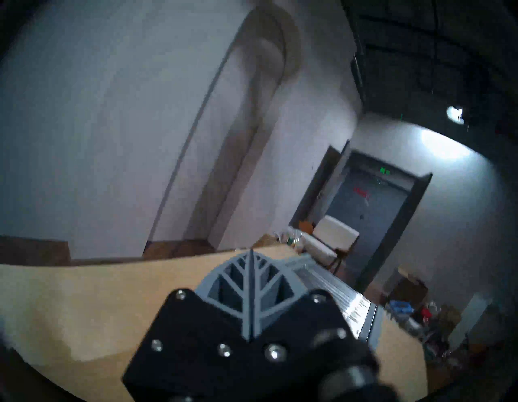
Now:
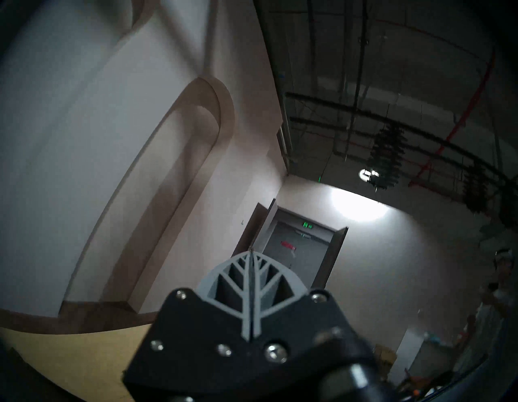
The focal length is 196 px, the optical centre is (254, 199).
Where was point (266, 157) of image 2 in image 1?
[339, 92]
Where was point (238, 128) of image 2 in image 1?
[305, 59]
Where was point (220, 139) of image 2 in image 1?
[286, 74]
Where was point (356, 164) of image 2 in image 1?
[443, 100]
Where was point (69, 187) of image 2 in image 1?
[144, 136]
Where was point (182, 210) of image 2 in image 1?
[251, 154]
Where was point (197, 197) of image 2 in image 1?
[266, 139]
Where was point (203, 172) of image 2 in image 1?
[270, 112]
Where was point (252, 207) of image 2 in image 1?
[323, 151]
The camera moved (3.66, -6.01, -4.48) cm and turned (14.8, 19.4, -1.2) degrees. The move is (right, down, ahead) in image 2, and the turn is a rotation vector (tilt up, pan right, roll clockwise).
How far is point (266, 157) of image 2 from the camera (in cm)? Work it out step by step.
Match in image 1: (339, 92)
Lens distortion: too large to triangulate
Depth ≈ 356.1 cm
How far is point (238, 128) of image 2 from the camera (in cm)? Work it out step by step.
Match in image 1: (305, 59)
Lens distortion: too large to triangulate
Depth ≈ 212.6 cm
